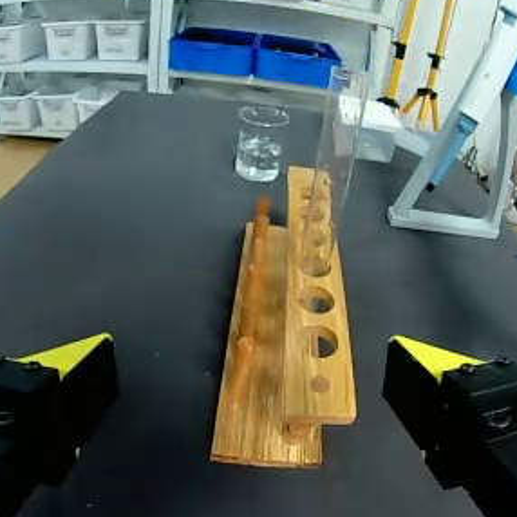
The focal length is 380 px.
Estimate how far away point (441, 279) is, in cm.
36.8
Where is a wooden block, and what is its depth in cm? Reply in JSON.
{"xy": [320, 362], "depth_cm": 17.8}
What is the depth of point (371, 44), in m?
2.10
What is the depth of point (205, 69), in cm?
180.1
